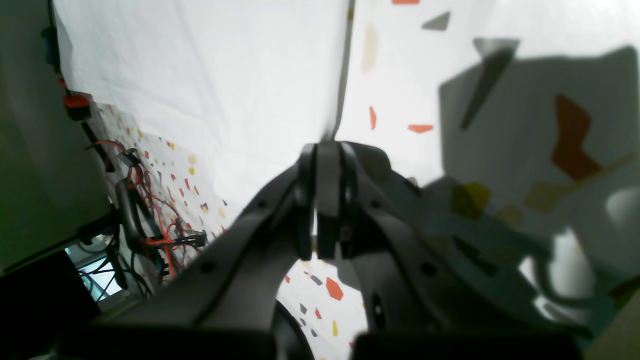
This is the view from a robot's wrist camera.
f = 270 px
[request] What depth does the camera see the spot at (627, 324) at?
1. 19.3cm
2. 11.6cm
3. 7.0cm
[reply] 3. 7.0cm
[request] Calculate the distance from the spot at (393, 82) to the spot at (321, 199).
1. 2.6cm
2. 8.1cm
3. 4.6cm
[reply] 3. 4.6cm
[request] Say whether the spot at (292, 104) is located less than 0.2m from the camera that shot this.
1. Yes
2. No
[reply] 1. Yes
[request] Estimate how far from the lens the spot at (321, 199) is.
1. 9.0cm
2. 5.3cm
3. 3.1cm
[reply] 1. 9.0cm
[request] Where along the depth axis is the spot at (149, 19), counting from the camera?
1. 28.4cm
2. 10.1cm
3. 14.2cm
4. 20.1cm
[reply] 4. 20.1cm
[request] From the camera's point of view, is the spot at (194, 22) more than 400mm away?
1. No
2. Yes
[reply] 1. No
